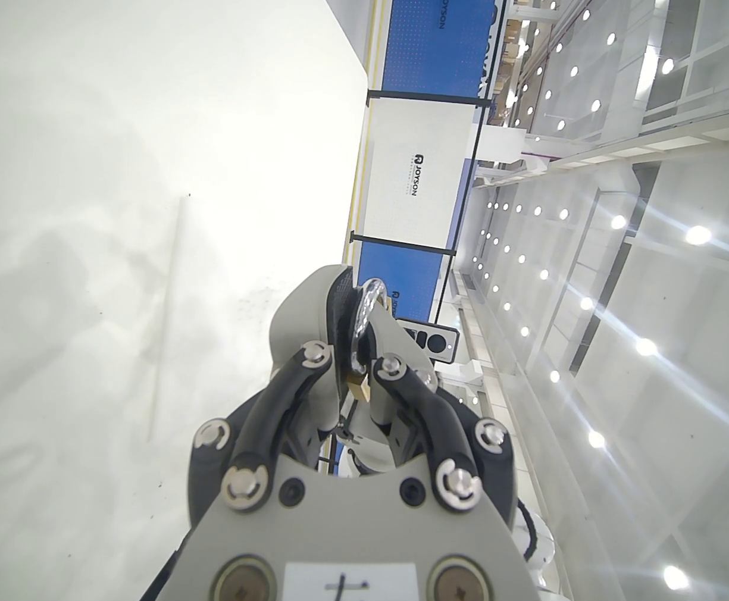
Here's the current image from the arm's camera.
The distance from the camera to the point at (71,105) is 11.8 centimeters.
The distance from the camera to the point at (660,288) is 504.1 centimeters.
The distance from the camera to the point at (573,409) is 629.6 centimeters.
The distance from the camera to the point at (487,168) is 825.1 centimeters.
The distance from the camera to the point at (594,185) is 656.2 centimeters.
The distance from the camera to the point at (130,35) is 13.2 centimeters.
